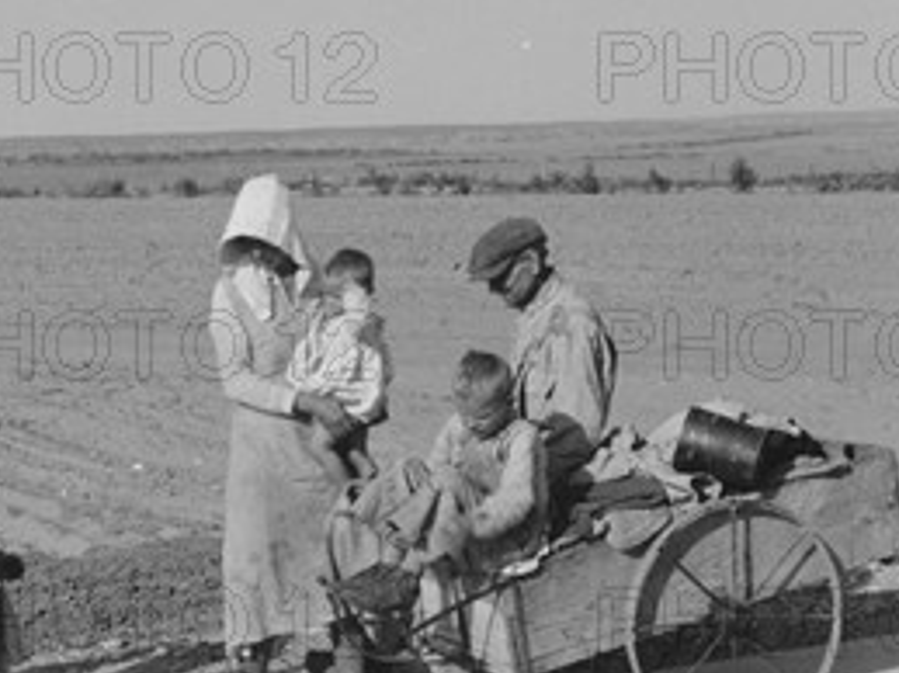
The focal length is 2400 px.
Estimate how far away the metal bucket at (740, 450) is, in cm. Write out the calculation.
Endpoints: (679, 419), (800, 457)
True size ≈ 41.2 cm
Size in the image = √((800 − 679)² + (457 − 419)²) = 127 px
Distance = focal length × true size / size in the image = 2400 × 41.2 / 127 = 778.6 cm
